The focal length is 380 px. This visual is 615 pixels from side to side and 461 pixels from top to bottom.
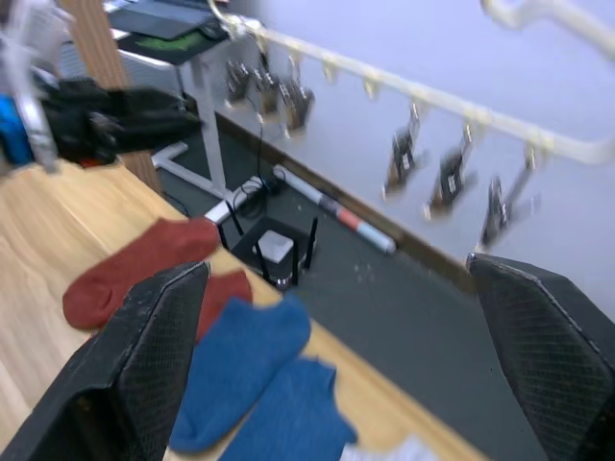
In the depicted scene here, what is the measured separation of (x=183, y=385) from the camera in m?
0.084

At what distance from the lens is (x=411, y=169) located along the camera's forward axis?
0.272 metres

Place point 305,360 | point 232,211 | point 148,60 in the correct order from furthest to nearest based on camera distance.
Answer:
1. point 232,211
2. point 148,60
3. point 305,360

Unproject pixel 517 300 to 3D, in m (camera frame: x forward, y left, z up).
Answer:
(0.082, -0.046, -0.017)

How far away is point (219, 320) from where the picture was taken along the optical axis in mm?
378

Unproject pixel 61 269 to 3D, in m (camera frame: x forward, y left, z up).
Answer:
(0.433, 0.289, -0.052)

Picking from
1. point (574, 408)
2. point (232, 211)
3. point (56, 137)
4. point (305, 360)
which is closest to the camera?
point (574, 408)

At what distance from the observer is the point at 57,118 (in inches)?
10.43

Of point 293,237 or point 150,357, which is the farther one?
point 293,237

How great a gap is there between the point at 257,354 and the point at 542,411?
1.014ft

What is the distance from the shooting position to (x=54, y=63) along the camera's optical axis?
0.883ft

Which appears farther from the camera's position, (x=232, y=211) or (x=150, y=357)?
(x=232, y=211)

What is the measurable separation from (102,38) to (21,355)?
14.84 inches

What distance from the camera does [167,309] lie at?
77 millimetres

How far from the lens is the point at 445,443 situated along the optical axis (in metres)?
0.316

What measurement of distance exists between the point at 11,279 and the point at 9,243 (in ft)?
0.208

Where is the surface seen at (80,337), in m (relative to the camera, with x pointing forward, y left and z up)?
(0.372, 0.229, -0.113)

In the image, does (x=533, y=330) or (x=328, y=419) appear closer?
(x=533, y=330)

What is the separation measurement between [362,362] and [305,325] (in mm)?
67

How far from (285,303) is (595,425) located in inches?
13.80

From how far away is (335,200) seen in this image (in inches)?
57.06

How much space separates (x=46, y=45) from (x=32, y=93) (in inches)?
1.36

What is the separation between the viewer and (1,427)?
314mm
